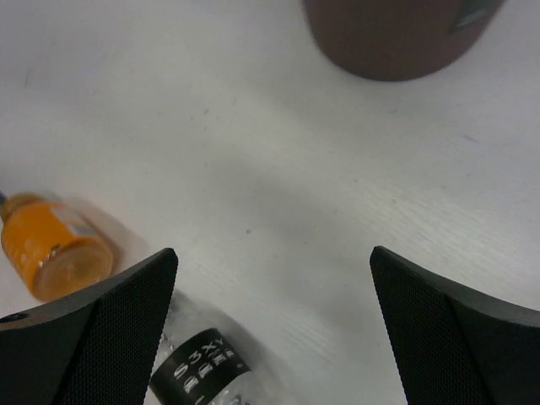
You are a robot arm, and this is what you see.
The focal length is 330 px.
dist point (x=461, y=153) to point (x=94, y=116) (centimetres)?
34.9 centimetres
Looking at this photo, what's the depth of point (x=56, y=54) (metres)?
0.369 metres
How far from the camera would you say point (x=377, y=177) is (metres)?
0.269 metres
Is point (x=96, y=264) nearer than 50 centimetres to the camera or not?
Yes
